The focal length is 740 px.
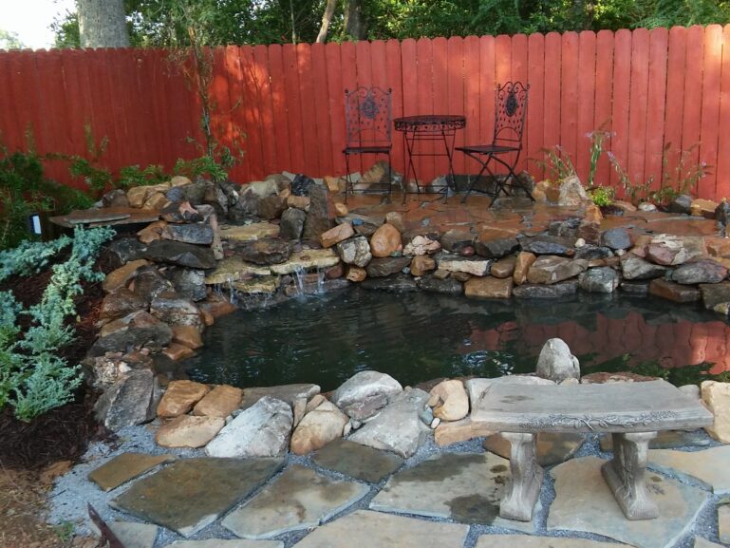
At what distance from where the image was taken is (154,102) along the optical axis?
7314 millimetres

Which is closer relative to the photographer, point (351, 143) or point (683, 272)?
point (683, 272)

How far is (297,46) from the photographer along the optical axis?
7.30m

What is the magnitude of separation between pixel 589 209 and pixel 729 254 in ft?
3.71

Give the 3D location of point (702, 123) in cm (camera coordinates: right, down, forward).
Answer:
(298, -132, 636)

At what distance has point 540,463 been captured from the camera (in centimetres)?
262

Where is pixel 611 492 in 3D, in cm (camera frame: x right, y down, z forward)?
(81, 71, 237)

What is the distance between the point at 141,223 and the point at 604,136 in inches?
160

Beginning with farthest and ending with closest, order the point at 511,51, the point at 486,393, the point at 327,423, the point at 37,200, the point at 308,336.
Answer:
the point at 511,51
the point at 37,200
the point at 308,336
the point at 327,423
the point at 486,393

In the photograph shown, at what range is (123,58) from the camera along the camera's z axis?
271 inches

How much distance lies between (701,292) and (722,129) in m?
2.18

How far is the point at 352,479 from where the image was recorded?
2638mm

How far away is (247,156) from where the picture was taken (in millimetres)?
7718

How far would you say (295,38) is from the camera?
35.8 ft

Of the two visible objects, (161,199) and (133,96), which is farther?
(133,96)

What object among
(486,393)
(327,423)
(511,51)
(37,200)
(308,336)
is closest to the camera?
(486,393)

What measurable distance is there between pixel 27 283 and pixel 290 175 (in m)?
3.24

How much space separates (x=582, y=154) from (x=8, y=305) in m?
4.89

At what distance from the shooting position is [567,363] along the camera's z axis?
316cm

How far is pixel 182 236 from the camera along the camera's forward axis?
5430mm

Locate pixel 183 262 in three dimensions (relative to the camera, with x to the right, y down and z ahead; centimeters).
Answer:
(-126, -8, 523)

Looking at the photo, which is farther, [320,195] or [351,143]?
[351,143]

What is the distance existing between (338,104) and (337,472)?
5231mm
